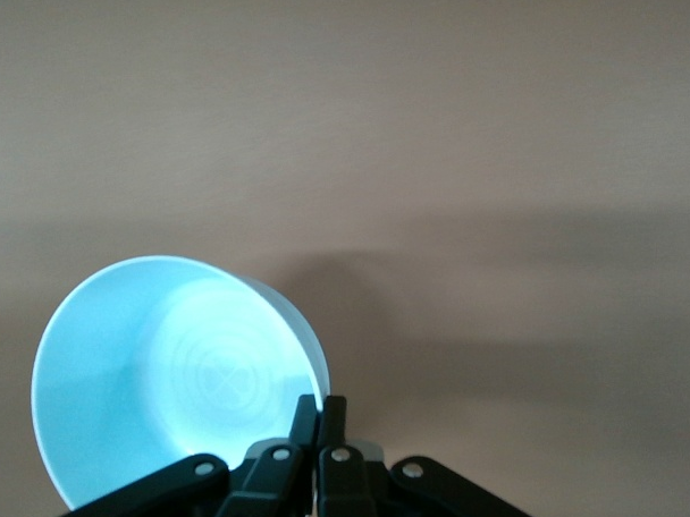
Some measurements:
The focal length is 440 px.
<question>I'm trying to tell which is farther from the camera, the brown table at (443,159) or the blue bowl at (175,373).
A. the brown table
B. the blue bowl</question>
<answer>A</answer>
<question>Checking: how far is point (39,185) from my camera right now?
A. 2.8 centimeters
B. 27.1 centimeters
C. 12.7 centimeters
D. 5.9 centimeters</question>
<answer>B</answer>
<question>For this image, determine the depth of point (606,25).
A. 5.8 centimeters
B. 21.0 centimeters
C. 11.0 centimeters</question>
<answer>B</answer>
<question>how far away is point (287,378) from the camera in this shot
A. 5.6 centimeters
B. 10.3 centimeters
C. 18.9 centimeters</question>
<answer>C</answer>
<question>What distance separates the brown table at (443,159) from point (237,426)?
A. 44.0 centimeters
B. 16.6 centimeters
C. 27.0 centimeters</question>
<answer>B</answer>
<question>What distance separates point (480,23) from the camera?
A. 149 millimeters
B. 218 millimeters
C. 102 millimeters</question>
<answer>B</answer>
